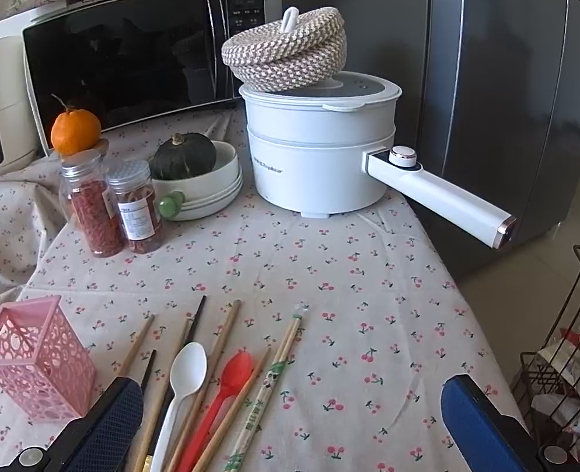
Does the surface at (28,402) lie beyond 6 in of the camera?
Yes.
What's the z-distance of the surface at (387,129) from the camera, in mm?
472
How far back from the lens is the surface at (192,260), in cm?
45.5
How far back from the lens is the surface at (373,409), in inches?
10.9
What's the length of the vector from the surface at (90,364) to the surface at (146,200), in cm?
21.8
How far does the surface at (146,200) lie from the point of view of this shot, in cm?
43.9
